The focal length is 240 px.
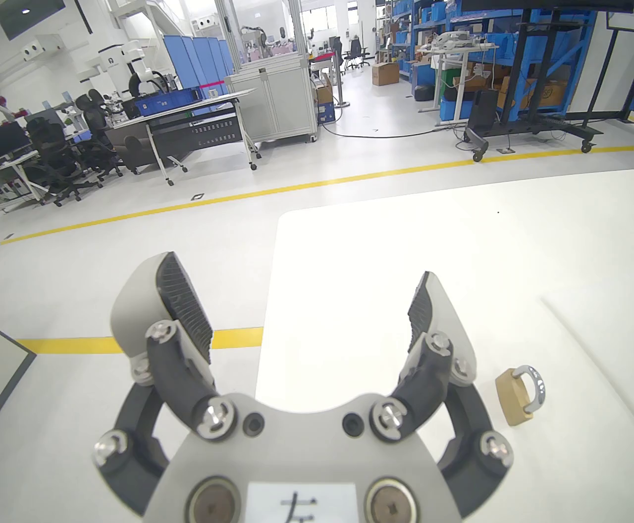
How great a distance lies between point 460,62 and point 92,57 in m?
5.17

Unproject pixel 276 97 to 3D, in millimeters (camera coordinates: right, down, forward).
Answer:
(-372, -1962, 2762)

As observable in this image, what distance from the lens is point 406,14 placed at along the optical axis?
13.355ft

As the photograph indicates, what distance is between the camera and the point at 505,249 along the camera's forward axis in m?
0.35

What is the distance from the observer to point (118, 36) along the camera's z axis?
3149 millimetres

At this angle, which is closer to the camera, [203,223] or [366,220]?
[366,220]

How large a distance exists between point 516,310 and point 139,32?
5.75 metres

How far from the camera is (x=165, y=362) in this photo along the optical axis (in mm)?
75

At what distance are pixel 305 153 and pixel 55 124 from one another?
3.67m

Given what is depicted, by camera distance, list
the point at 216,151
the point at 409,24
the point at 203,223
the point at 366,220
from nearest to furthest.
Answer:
the point at 366,220 → the point at 203,223 → the point at 216,151 → the point at 409,24

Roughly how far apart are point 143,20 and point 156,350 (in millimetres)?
5892

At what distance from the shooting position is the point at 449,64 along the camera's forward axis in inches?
110.96

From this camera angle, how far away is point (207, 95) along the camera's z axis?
107.00 inches

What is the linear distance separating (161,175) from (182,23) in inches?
117.15

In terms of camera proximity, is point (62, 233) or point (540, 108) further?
point (62, 233)

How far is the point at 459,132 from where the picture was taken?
2433mm

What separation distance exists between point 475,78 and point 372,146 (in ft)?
4.69

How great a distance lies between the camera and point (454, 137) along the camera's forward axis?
2.36m

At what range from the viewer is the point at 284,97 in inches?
108.82

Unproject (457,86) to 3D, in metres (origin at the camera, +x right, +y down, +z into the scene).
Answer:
(1.706, -1.993, 2.553)

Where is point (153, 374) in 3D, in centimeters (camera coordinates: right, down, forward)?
(-4.9, 3.6, 7.3)

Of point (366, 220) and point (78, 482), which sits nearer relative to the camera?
point (366, 220)

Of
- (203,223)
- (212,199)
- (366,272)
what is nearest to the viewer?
(366,272)
